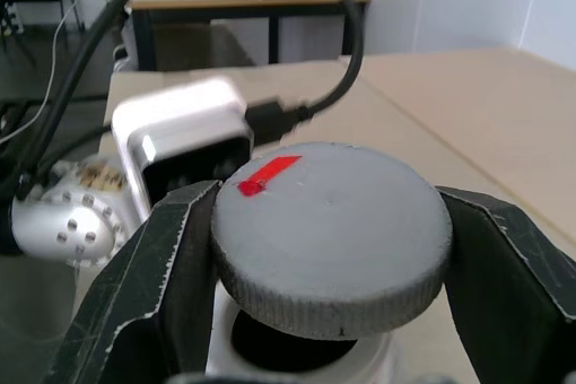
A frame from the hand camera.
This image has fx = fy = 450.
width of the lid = 4.6 centimeters
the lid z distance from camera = 8.6 centimeters
